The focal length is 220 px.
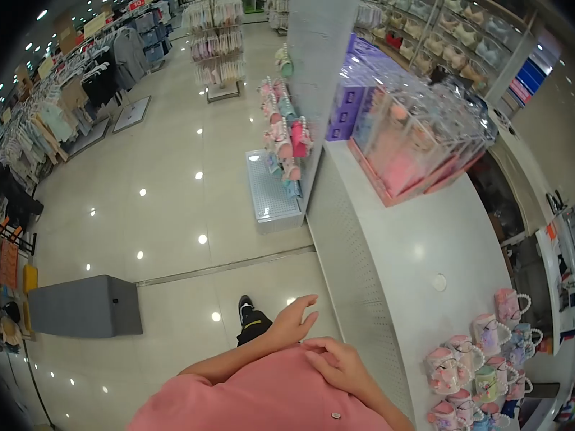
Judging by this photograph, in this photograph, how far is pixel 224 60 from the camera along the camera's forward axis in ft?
6.24

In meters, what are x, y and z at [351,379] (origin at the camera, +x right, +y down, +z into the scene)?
(0.098, 0.260, 0.267)

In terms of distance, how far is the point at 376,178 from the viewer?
700 mm

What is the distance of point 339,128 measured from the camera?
748 mm

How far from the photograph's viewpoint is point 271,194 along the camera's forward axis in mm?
1423

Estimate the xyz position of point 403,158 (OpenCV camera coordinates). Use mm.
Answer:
(328, -168, 550)

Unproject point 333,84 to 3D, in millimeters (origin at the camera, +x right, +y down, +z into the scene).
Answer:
(136, -412, 590)

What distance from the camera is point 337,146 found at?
2.552 ft

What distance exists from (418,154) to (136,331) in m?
2.05

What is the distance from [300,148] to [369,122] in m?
0.33

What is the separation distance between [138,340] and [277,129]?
1.89 meters

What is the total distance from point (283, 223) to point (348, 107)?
1.07 metres

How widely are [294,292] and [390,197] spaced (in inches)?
41.75

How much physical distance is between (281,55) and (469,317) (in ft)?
4.66

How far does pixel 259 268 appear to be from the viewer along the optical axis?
5.094ft

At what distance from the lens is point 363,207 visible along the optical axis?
0.70m

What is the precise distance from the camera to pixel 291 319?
1.368ft

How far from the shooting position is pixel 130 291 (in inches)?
49.19
